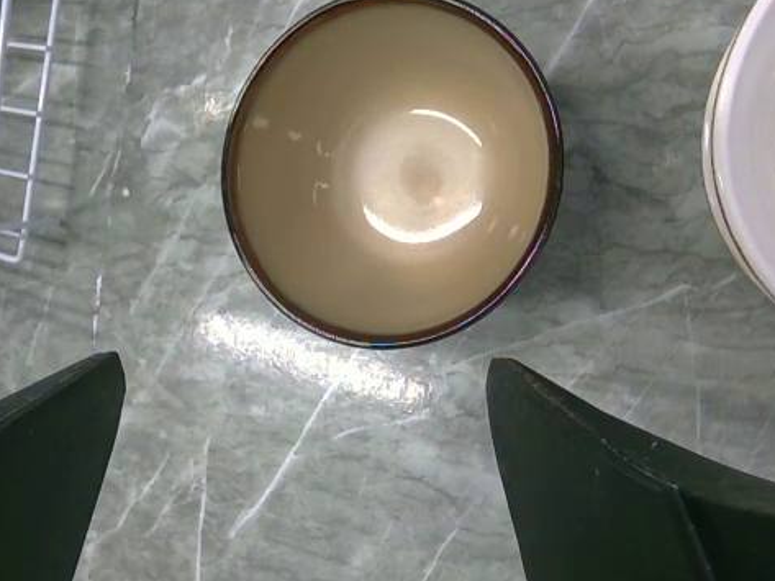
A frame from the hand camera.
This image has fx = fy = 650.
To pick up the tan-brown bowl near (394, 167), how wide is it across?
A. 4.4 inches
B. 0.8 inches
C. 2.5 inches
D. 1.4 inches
A
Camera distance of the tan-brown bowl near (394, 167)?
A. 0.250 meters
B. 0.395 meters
A
